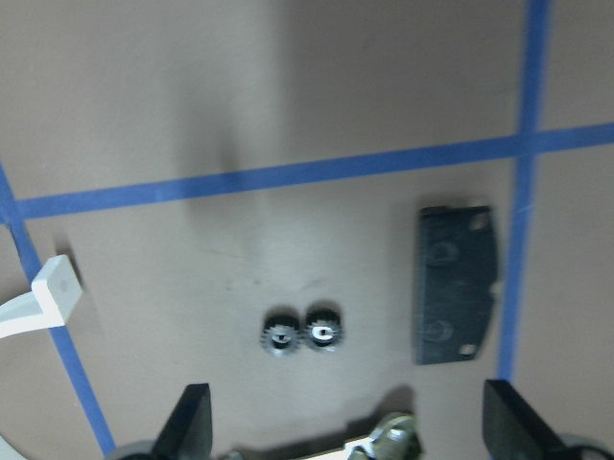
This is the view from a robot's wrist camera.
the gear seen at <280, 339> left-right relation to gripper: left
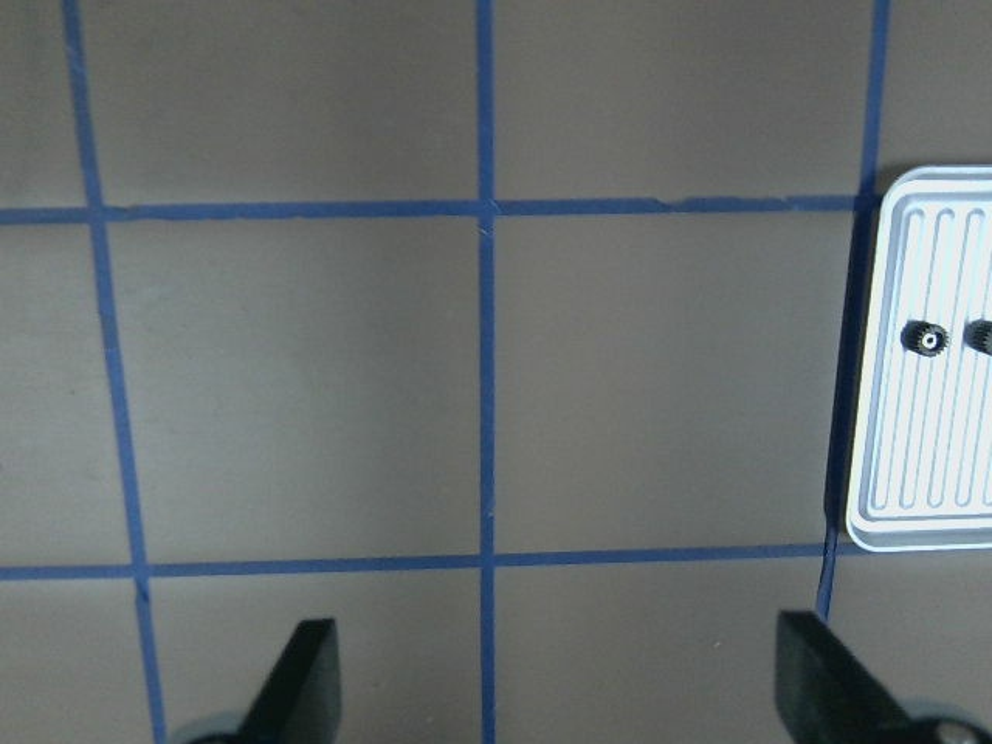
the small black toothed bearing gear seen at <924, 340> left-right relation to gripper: right
